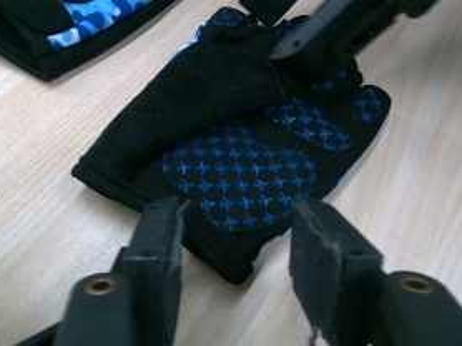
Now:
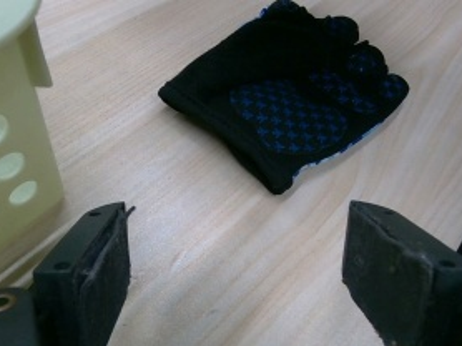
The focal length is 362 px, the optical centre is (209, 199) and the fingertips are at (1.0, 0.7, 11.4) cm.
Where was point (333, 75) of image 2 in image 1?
[293, 102]
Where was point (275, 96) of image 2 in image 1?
[221, 149]
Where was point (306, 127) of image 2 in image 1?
[264, 186]
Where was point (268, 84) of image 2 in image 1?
[212, 131]
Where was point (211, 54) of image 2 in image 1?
[135, 107]
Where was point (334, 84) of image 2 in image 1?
[296, 113]
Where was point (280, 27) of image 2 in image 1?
[219, 53]
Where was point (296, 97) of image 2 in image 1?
[249, 142]
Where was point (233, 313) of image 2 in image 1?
out of view
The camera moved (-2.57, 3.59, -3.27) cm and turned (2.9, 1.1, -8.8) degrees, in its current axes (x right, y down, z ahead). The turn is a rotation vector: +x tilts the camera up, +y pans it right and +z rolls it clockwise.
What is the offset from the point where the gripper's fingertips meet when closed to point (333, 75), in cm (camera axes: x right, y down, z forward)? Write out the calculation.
Same point in image 1: (293, 102)
Lens distortion: small
With the camera's turn undone = (293, 102) rotated by (-2.9, -1.1, 8.8) degrees = (297, 135)
Disparity in y = 135 - 75 = 60 px
Pixels from centre = 135 - 199 = -64 px
Depth = (focal length * move down - pixels from centre * move ahead) / disparity = (362 * 3.59 - (-64) * (-3.27)) / 60 = (1299.58 - 209.28) / 60 = 1090.3 / 60 = 18.2 cm
Right of the camera = (x - centre x) * depth / focal length = (333 - 209) * 18.2 / 362 = 6.2 cm
Down from the camera = (y - centre y) * depth / focal length = (75 - 199) * 18.2 / 362 = -6.2 cm
From the fingertips = (right, down, depth) - fingertips = (6.2, -6.2, 18.2) - (1.0, 0.7, 11.4) = (5.2, -6.9, 6.8) cm
Would closing now pinch that exact spot? no
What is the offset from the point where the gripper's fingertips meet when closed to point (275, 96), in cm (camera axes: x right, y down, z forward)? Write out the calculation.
Same point in image 1: (221, 149)
Lens distortion: small
With the camera's turn undone = (221, 149) rotated by (-2.9, -1.1, 8.8) degrees = (220, 169)
Disparity in y = 169 - 96 = 73 px
Pixels from centre = 169 - 199 = -30 px
Depth = (focal length * move down - pixels from centre * move ahead) / disparity = (362 * 3.59 - (-30) * (-3.27)) / 73 = (1299.58 - 98.1) / 73 = 1201.48 / 73 = 16.5 cm
Right of the camera = (x - centre x) * depth / focal length = (275 - 209) * 16.5 / 362 = 3.0 cm
Down from the camera = (y - centre y) * depth / focal length = (96 - 199) * 16.5 / 362 = -4.7 cm
From the fingertips = (right, down, depth) - fingertips = (3.0, -4.7, 16.5) - (1.0, 0.7, 11.4) = (2.0, -5.4, 5.1) cm
Would closing now pinch that exact spot? no
